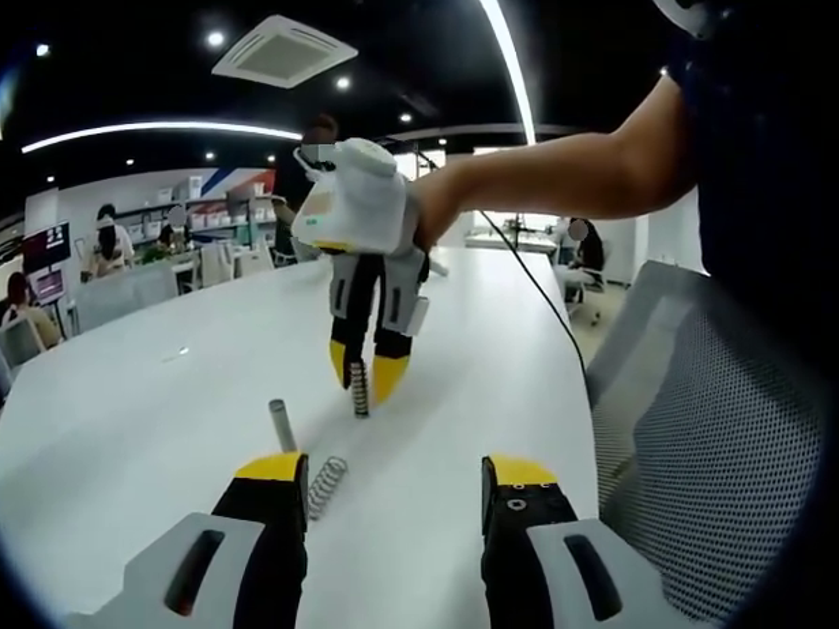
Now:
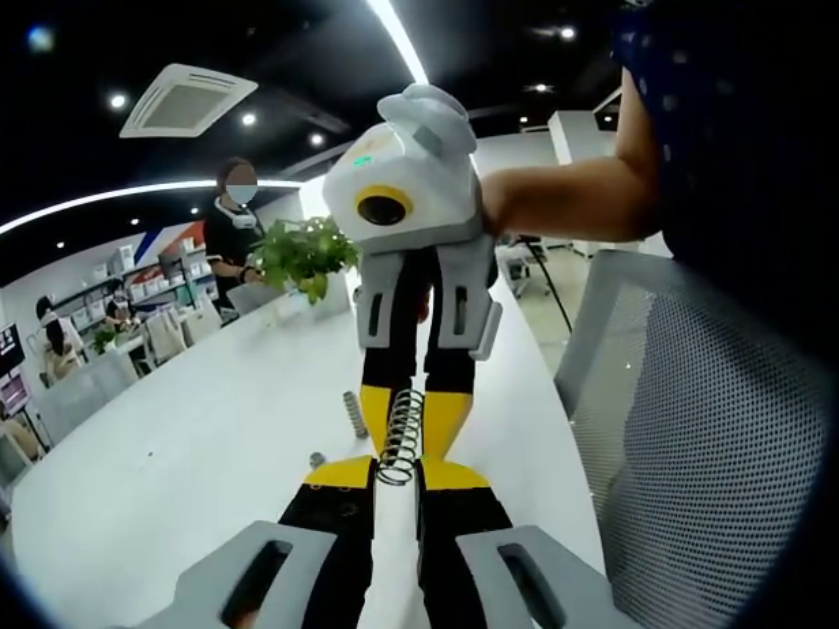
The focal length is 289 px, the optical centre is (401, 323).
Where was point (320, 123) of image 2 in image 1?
[412, 102]
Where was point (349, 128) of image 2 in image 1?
[438, 114]
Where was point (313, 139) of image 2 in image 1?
[402, 117]
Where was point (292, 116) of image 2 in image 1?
[385, 90]
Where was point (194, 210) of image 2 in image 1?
[270, 157]
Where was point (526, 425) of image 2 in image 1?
[552, 400]
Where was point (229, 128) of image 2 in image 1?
[322, 87]
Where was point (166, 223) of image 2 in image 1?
[241, 164]
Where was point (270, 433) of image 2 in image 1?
[310, 354]
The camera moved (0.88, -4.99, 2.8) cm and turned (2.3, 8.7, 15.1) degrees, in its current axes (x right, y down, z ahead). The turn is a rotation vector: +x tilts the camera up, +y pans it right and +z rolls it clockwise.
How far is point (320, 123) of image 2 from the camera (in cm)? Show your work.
Match in image 1: (412, 102)
Lens distortion: too large to triangulate
Depth by eye: about 347.3 cm
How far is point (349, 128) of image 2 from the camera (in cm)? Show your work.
Match in image 1: (438, 114)
Lens distortion: too large to triangulate
Depth by eye: about 391.5 cm
